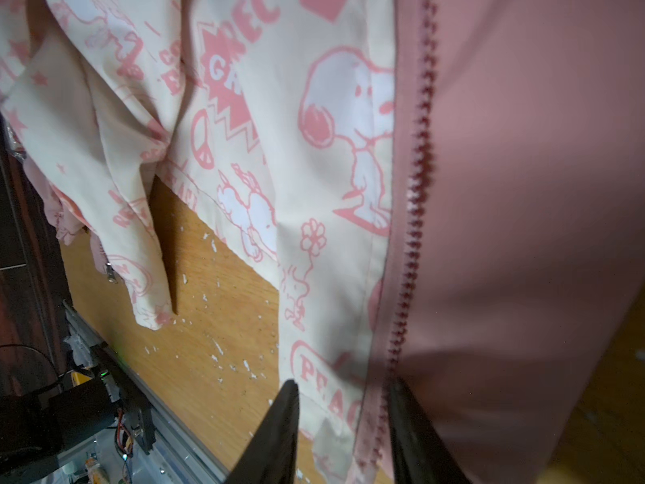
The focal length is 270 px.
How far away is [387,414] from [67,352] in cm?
77.8

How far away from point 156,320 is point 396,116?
238 millimetres

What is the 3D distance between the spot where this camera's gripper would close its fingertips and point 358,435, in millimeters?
22

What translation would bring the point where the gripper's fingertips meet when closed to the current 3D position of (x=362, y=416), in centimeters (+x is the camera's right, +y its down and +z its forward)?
(1.0, 1.1, 0.5)

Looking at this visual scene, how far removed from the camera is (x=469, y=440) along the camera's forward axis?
86 mm

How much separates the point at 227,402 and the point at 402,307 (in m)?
0.186

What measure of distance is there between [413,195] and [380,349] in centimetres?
5.1

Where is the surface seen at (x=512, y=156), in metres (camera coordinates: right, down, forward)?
(0.044, -0.019, 0.060)

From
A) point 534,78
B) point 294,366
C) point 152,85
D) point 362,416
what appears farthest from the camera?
point 152,85

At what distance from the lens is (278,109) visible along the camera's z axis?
0.089 m

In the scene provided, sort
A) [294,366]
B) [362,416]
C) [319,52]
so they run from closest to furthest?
[319,52] < [362,416] < [294,366]

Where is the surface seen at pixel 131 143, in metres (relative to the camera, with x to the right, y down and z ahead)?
(-0.108, -0.053, 0.161)

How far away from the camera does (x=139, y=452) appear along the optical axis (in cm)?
37.7

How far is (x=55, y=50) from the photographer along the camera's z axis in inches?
6.15

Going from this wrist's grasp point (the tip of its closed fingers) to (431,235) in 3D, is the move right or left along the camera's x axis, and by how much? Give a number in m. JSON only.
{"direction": "right", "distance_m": 0.026}

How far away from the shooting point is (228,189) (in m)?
0.146

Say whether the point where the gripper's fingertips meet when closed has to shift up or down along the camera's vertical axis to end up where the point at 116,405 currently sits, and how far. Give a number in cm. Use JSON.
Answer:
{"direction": "down", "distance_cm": 14.8}

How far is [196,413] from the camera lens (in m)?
0.257

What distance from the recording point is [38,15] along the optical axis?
0.154m

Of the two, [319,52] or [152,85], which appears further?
[152,85]

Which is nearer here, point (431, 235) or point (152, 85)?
point (431, 235)

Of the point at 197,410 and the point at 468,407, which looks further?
the point at 197,410

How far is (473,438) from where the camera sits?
3.36 inches

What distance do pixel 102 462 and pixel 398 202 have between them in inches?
32.36

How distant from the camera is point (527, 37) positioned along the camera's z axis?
54mm

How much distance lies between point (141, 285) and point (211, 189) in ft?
0.327

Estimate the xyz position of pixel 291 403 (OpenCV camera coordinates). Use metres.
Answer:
(-0.009, 0.046, 0.083)
